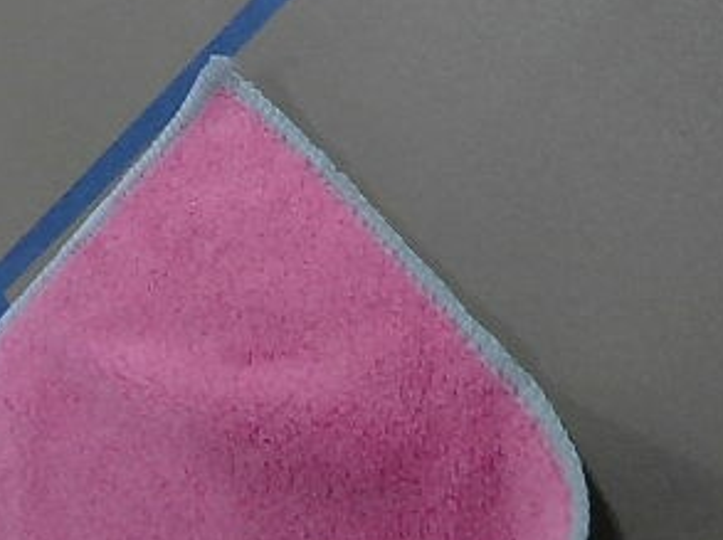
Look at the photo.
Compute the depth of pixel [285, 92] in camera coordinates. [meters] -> About 0.302 meters
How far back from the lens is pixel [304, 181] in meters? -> About 0.290 meters
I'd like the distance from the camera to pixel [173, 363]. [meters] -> About 0.293 meters
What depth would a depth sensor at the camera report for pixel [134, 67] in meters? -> About 0.333 meters
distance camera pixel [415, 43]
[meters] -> About 0.284 meters
